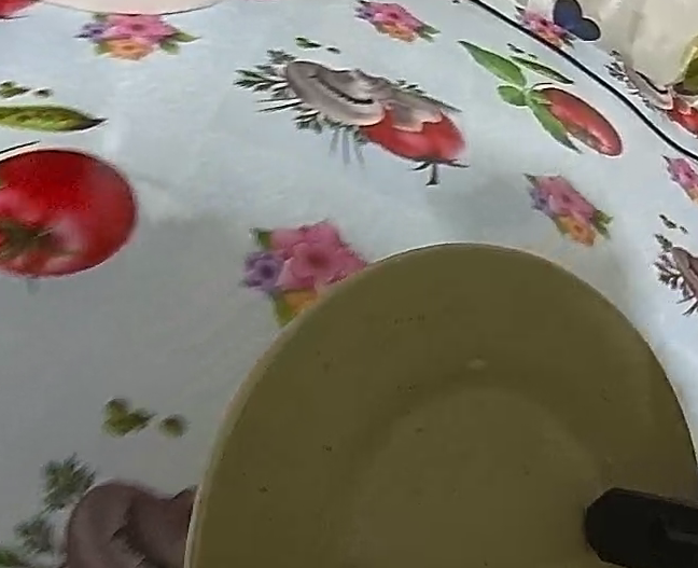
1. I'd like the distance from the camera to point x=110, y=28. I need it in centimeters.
31.7 centimeters
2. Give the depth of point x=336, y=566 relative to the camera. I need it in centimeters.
11.9 centimeters
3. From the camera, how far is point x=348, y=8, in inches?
16.4 inches
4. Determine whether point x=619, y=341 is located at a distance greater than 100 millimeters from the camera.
Yes
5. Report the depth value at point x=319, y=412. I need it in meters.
0.126 meters
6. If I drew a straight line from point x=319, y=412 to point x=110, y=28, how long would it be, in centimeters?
27.7 centimeters
